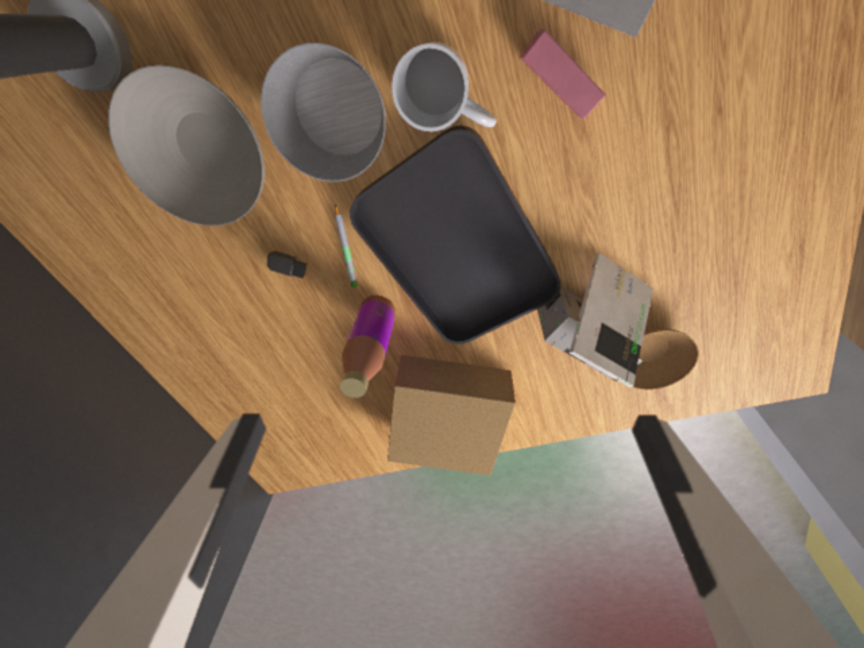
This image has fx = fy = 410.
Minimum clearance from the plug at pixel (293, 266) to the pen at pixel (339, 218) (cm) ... 5.4
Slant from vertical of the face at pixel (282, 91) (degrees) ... 13
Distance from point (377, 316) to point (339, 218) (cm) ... 13.5
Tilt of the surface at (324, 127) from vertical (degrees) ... 90
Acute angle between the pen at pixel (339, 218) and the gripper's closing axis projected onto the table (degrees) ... 86
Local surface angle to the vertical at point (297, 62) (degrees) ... 13
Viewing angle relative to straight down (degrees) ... 35
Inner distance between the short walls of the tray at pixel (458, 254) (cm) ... 24.2
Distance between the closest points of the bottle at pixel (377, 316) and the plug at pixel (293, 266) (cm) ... 8.7
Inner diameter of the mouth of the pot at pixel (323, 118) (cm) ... 12.0
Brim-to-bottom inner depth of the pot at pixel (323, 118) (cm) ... 5.8
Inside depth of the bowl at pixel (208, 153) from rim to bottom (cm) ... 4.1
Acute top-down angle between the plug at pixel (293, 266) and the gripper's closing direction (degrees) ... 18
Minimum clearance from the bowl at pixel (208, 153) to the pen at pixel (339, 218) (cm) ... 8.4
